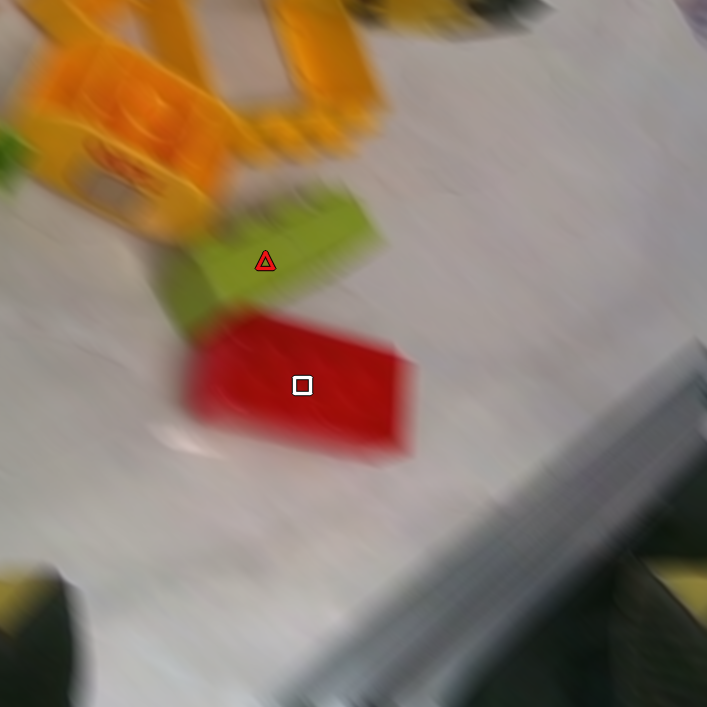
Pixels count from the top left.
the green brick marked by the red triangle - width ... 2.4 centimeters
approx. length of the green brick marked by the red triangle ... 7.0 centimeters
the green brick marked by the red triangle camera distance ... 28.4 centimeters
